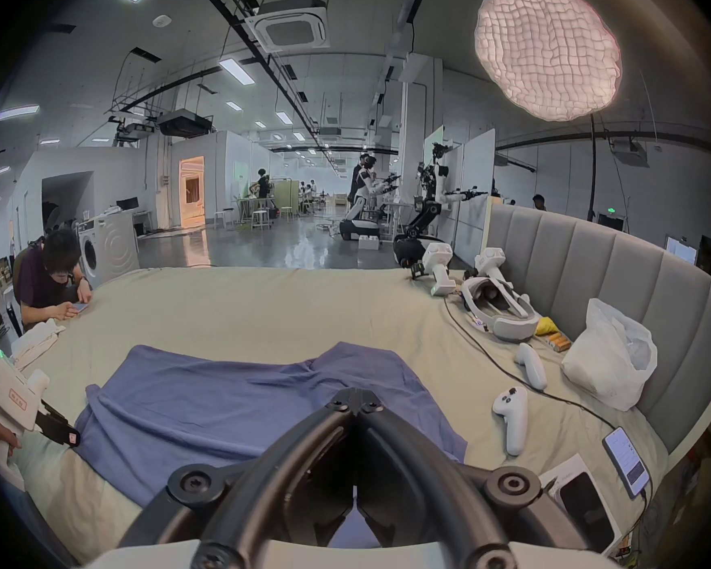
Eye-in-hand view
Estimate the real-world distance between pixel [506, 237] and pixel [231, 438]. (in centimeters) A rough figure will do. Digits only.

108

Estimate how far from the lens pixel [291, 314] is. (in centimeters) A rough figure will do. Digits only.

62

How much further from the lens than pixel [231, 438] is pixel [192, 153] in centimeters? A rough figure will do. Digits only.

480

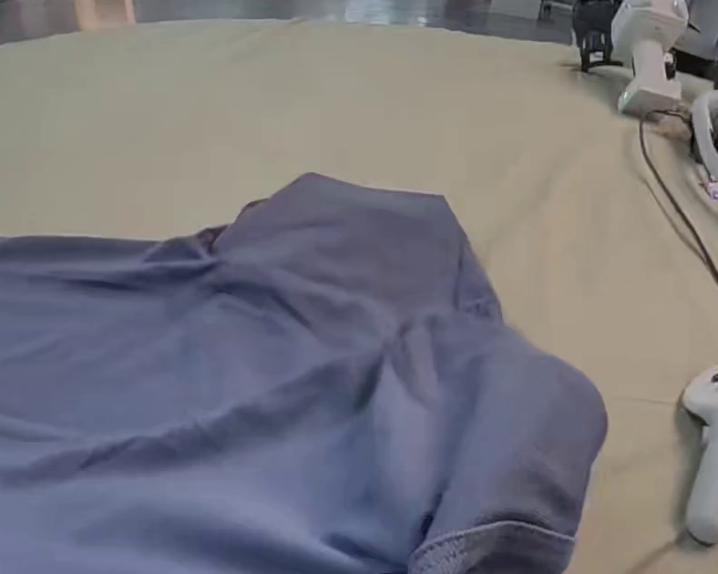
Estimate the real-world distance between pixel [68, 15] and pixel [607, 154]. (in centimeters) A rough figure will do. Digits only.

455

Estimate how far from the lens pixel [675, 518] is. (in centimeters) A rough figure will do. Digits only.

23

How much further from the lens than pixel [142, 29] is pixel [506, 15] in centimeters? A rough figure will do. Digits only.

200

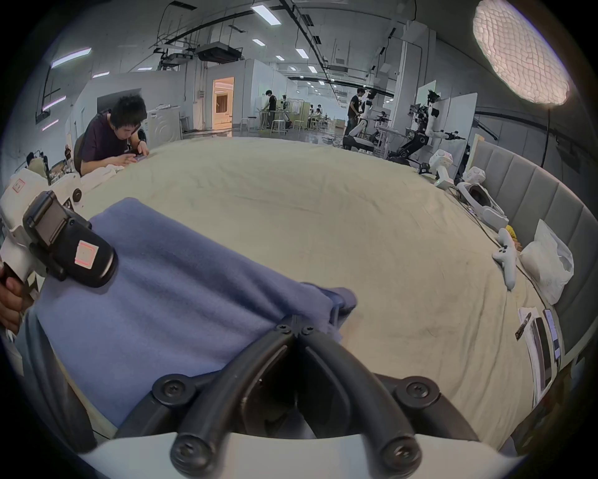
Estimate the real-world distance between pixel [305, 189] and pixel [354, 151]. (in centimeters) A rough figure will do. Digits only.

372

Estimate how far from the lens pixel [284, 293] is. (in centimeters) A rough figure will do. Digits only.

12

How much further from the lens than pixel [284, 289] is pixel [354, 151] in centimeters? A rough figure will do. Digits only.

326

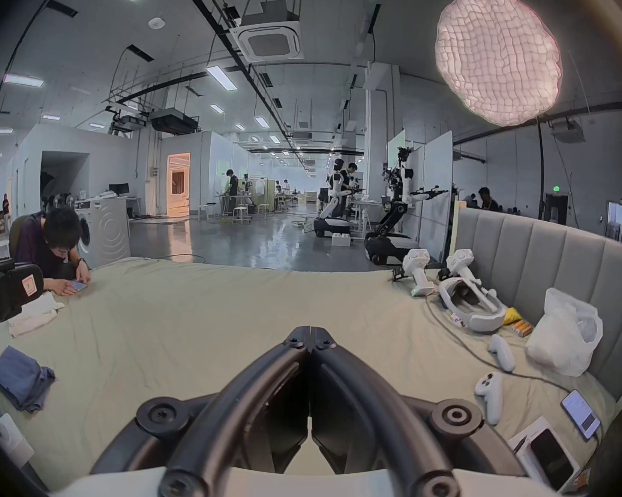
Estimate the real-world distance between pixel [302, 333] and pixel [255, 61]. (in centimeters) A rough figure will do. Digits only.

425

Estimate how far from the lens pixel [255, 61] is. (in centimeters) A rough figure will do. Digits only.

265

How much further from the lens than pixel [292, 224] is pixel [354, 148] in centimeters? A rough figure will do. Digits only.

113

